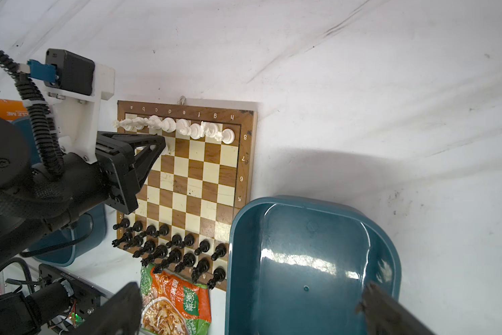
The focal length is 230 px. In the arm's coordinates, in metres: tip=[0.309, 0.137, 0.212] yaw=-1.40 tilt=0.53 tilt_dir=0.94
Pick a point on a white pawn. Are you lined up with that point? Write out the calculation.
White pawn: pixel (168, 125)
Going straight down, the gripper lands at: (301, 208)
Offset right in the image ~ -0.194 m
Offset up in the image ~ 0.083 m
Image right, in the arm's axes = (cos(yaw), sin(yaw)) = (cos(-1.40), sin(-1.40)) = (0.170, -0.985)
Image up, in the arm's axes = (-sin(yaw), cos(yaw)) = (0.985, 0.170)
Move = offset right * image right + offset up * image up = -0.194 * (0.170, -0.985) + 0.083 * (0.985, 0.170) = (0.049, 0.205) m
Target = tip + move = (0.309, 0.137) + (0.049, 0.205) = (0.358, 0.342) m
Length of the move = sqrt(0.049**2 + 0.205**2) = 0.211 m
Lined up (within 0.02 m)? 0.211 >= 0.02, so no
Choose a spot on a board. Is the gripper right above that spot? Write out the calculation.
Board: pixel (195, 190)
Going straight down, the gripper lands at: (301, 208)
Offset right in the image ~ -0.158 m
Offset up in the image ~ -0.003 m
Image right, in the arm's axes = (cos(yaw), sin(yaw)) = (cos(-1.40), sin(-1.40)) = (0.170, -0.985)
Image up, in the arm's axes = (-sin(yaw), cos(yaw)) = (0.985, 0.170)
Move = offset right * image right + offset up * image up = -0.158 * (0.170, -0.985) + (-0.003) * (0.985, 0.170) = (-0.030, 0.155) m
Target = tip + move = (0.309, 0.137) + (-0.030, 0.155) = (0.279, 0.292) m
Length of the move = sqrt((-0.030)**2 + 0.155**2) = 0.158 m
Lined up (within 0.02 m)? 0.158 >= 0.02, so no
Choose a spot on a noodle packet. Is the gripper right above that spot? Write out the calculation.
Noodle packet: pixel (175, 315)
Going straight down, the gripper lands at: (301, 208)
Offset right in the image ~ -0.214 m
Offset up in the image ~ -0.207 m
Image right, in the arm's axes = (cos(yaw), sin(yaw)) = (cos(-1.40), sin(-1.40)) = (0.170, -0.985)
Image up, in the arm's axes = (-sin(yaw), cos(yaw)) = (0.985, 0.170)
Move = offset right * image right + offset up * image up = -0.214 * (0.170, -0.985) + (-0.207) * (0.985, 0.170) = (-0.240, 0.176) m
Target = tip + move = (0.309, 0.137) + (-0.240, 0.176) = (0.069, 0.313) m
Length of the move = sqrt((-0.240)**2 + 0.176**2) = 0.298 m
Lined up (within 0.02 m)? 0.298 >= 0.02, so no
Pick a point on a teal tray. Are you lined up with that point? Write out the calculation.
Teal tray: pixel (308, 249)
Going straight down, the gripper lands at: (301, 208)
Offset right in the image ~ 0.000 m
Offset up in the image ~ -0.065 m
Image right, in the arm's axes = (cos(yaw), sin(yaw)) = (cos(-1.40), sin(-1.40)) = (0.170, -0.985)
Image up, in the arm's axes = (-sin(yaw), cos(yaw)) = (0.985, 0.170)
Move = offset right * image right + offset up * image up = 0.000 * (0.170, -0.985) + (-0.065) * (0.985, 0.170) = (-0.064, -0.011) m
Target = tip + move = (0.309, 0.137) + (-0.064, -0.011) = (0.245, 0.126) m
Length of the move = sqrt((-0.064)**2 + (-0.011)**2) = 0.065 m
Lined up (within 0.02 m)? 0.065 >= 0.02, so no
